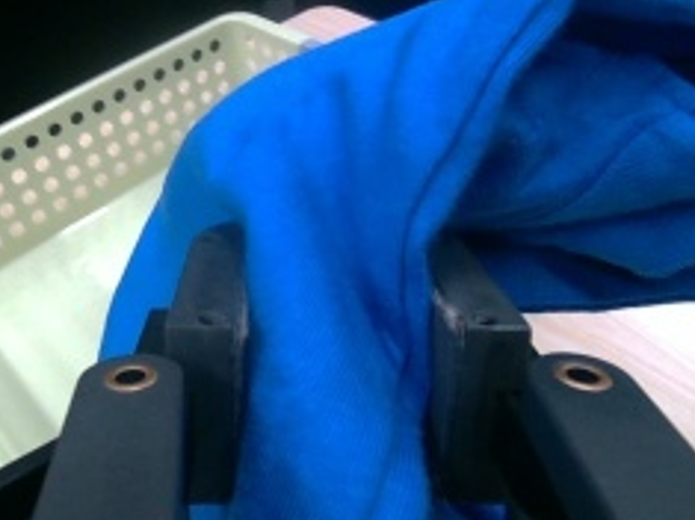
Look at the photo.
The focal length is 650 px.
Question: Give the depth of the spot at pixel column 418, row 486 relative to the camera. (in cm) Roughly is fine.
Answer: 8

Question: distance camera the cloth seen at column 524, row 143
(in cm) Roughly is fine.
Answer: 9

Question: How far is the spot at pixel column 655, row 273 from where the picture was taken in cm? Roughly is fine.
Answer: 11

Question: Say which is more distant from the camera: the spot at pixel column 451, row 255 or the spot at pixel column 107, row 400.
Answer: spot at pixel column 451, row 255

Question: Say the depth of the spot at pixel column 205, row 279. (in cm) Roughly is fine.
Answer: 8

